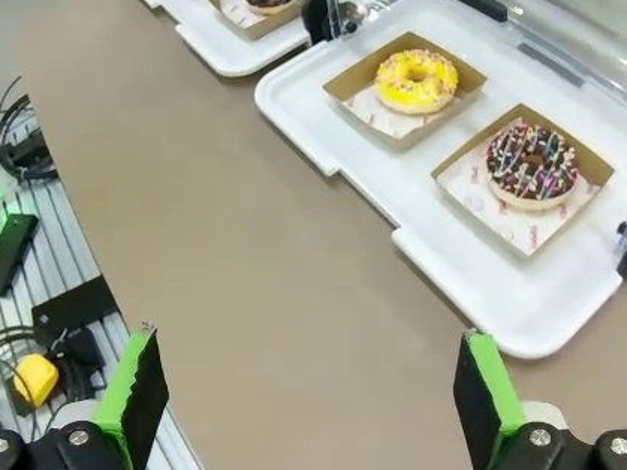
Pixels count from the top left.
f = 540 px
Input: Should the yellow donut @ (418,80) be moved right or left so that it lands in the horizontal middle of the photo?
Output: left
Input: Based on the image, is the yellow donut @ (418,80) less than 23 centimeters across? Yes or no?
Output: yes
